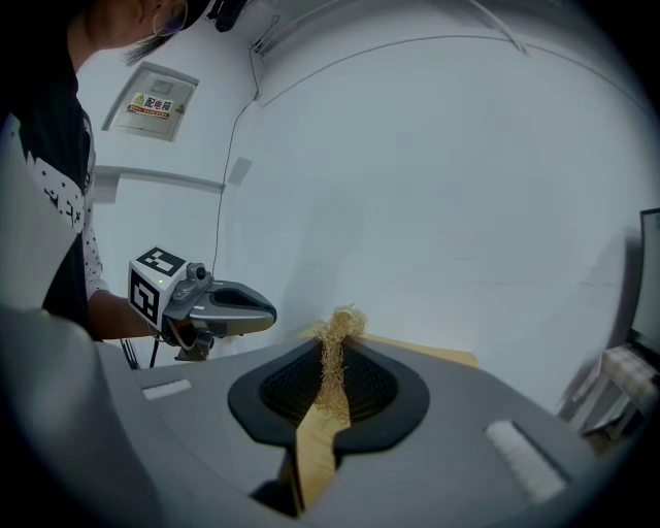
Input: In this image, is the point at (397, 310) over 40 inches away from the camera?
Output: No.
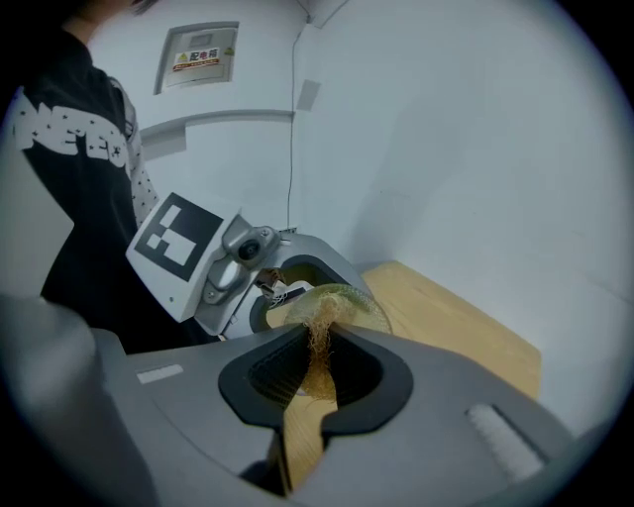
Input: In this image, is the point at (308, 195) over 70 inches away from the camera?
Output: No.
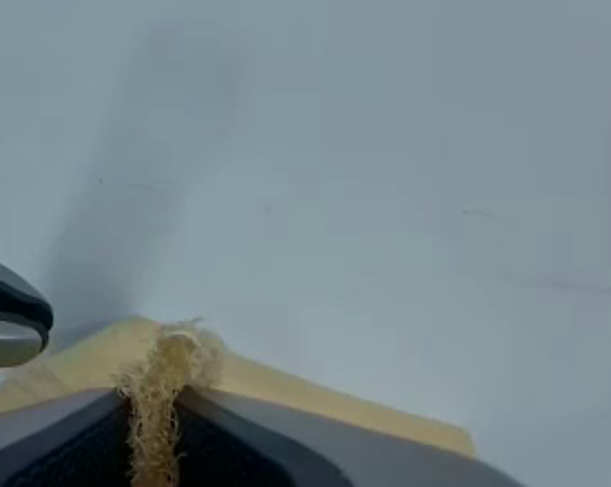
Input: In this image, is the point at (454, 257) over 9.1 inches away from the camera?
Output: Yes.
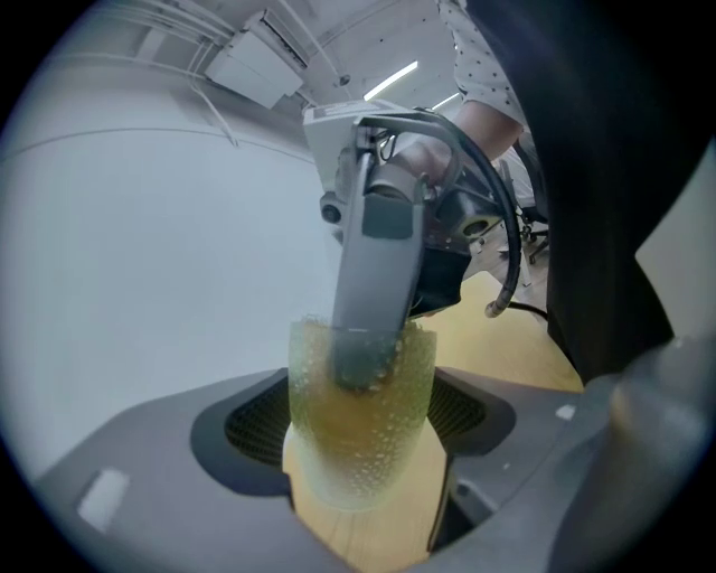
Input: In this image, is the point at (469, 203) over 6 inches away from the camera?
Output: No.
